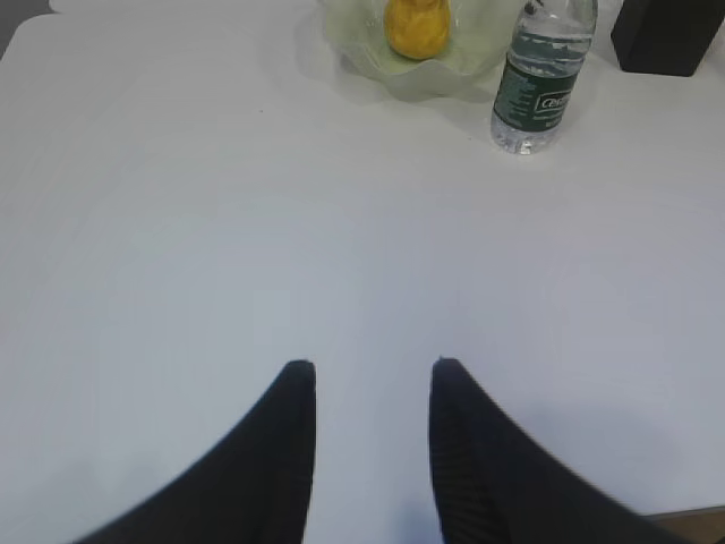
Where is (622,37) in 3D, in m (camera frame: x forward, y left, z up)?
(0.590, -0.273, 0.227)

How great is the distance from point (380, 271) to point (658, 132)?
314mm

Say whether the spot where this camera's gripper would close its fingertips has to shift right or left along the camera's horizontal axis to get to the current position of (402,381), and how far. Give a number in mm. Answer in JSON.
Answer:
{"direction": "right", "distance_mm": 24}

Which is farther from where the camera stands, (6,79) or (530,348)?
(6,79)

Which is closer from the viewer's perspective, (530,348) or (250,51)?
(530,348)

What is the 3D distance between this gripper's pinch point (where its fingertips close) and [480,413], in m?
0.033

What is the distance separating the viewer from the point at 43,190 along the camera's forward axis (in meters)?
0.457

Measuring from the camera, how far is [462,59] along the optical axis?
1.930 ft

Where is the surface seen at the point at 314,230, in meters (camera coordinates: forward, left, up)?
(0.436, 0.038, 0.019)

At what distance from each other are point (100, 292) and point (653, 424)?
0.375m

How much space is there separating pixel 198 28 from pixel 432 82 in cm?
27.4

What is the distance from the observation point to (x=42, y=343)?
0.371 meters

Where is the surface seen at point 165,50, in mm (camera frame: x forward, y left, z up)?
(588, 206, 214)

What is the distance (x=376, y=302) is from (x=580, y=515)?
329 millimetres

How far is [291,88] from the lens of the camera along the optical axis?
0.552 metres

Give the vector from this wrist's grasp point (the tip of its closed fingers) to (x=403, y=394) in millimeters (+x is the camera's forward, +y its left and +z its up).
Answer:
(232, -24, -57)

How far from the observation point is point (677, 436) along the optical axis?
0.342 metres

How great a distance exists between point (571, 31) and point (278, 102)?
267 mm

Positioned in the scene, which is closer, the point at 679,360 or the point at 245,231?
the point at 679,360

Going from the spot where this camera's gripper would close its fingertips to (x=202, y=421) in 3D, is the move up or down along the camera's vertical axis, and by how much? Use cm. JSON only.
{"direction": "down", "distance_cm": 6.9}

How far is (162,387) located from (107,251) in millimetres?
127

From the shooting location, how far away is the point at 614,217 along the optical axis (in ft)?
1.493

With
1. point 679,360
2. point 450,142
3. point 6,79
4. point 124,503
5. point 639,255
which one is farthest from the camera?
point 6,79

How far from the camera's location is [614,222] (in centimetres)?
45.1

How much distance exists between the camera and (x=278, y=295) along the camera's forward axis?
0.397 metres

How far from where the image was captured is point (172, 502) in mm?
70

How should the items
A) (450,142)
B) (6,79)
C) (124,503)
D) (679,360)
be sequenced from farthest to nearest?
(6,79) → (450,142) → (679,360) → (124,503)
